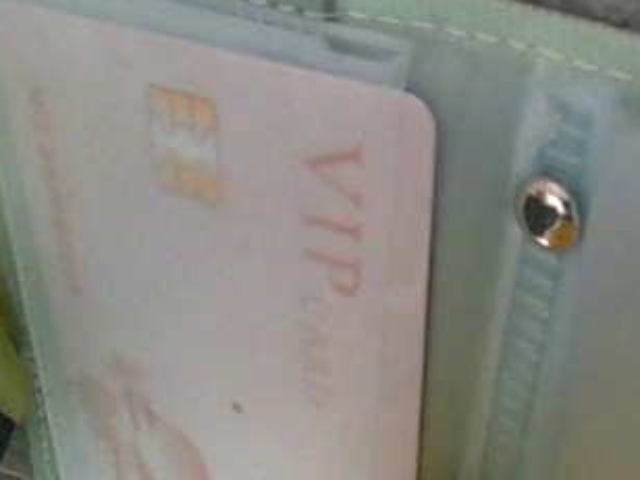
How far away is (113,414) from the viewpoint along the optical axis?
0.126 meters

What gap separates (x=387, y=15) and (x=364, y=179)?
0.016 meters

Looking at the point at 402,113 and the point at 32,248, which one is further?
the point at 32,248

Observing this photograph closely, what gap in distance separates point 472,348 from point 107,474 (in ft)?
0.253

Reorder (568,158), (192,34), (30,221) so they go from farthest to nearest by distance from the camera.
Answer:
(30,221) > (192,34) > (568,158)

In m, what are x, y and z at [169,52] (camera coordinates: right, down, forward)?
(-0.016, -0.020, 0.090)

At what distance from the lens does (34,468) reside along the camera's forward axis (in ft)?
0.484

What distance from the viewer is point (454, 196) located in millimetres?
75

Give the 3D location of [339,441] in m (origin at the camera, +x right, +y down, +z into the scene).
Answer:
(0.003, 0.024, 0.098)

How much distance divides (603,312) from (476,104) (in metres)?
0.022

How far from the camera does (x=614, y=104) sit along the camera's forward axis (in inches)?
2.44

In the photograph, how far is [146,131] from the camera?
0.097 meters

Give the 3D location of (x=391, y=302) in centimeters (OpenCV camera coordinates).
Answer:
(0.8, 0.6, 8.5)

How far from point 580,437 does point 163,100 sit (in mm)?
57

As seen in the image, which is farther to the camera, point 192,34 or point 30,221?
point 30,221

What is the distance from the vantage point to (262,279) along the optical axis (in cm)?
9.5

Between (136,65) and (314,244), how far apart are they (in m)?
0.028

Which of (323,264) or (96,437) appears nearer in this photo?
(323,264)

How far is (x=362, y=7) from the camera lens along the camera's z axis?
0.240ft

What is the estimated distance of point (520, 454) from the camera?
3.24 inches

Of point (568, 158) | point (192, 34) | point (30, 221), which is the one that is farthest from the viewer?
point (30, 221)

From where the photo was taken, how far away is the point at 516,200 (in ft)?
0.232
